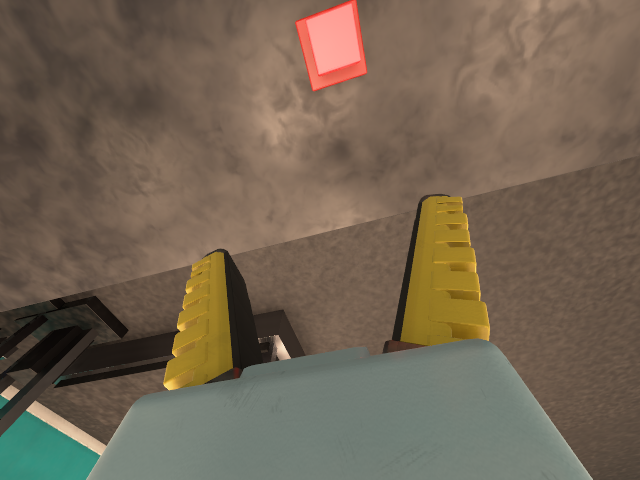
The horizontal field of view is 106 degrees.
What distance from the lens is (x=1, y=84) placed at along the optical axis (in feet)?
1.035

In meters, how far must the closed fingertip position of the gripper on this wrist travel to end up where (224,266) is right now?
0.054

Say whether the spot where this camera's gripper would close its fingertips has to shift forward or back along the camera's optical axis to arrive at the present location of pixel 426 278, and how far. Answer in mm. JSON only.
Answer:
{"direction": "back", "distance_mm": 65}

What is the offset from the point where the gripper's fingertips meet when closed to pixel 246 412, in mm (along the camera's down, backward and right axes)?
(29, 95, -16)

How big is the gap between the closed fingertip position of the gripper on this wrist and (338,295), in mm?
1561

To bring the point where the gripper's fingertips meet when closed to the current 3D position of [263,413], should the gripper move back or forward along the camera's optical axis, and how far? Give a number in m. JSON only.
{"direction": "back", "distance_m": 0.096}

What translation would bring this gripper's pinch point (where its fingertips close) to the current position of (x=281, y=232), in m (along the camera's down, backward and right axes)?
(-0.016, -0.279, -0.068)

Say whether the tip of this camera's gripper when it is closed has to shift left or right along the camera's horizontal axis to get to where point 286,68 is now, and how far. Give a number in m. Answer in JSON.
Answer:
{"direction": "left", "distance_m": 0.044}

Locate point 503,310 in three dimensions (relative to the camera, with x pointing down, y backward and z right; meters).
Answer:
(0.494, -1.707, 1.287)

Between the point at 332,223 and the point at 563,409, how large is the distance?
3.447m

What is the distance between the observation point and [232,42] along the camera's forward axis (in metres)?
0.292

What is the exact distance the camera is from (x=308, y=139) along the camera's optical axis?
34.5 centimetres

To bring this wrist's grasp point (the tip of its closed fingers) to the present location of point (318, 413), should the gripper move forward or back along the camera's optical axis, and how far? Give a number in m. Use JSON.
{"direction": "back", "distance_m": 0.099}

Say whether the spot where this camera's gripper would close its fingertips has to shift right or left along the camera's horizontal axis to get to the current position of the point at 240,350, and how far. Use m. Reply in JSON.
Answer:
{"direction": "left", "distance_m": 0.027}

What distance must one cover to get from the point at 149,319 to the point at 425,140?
2.127 m

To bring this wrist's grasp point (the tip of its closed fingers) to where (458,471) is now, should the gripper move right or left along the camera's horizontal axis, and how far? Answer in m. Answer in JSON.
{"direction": "right", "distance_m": 0.016}

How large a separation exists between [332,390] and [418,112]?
37.0 cm

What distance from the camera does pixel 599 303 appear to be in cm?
166.8

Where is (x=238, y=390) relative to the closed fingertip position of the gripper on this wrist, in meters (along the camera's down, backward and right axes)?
(0.028, 0.091, -0.019)

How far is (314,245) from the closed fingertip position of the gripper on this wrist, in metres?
1.318
